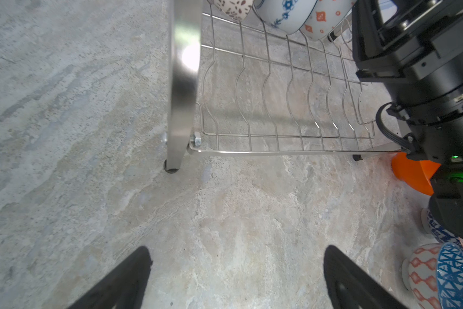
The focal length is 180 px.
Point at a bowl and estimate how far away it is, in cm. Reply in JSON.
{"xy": [283, 6], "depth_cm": 17.5}
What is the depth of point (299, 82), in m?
0.30
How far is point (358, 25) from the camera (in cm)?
17.9
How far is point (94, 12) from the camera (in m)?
0.19
